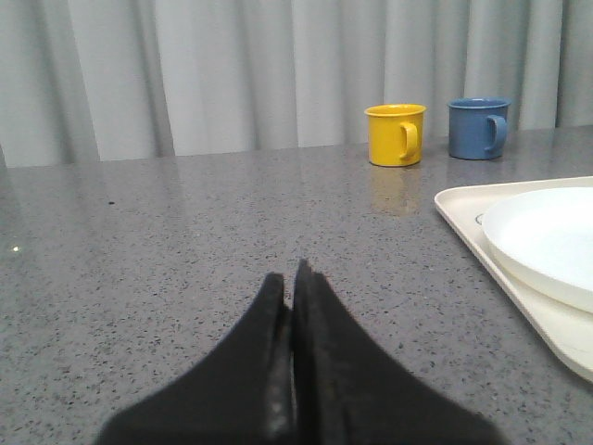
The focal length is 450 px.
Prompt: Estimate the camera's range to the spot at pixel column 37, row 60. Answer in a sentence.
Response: The depth of the spot at pixel column 37, row 60 is 67.6 cm.

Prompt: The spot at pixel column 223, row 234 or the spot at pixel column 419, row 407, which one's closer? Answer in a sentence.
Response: Comparing the spot at pixel column 419, row 407 and the spot at pixel column 223, row 234, the smaller distance from the camera belongs to the spot at pixel column 419, row 407.

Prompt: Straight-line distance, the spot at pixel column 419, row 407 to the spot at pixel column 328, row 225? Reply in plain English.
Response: Straight-line distance, the spot at pixel column 419, row 407 to the spot at pixel column 328, row 225: 35.3 cm.

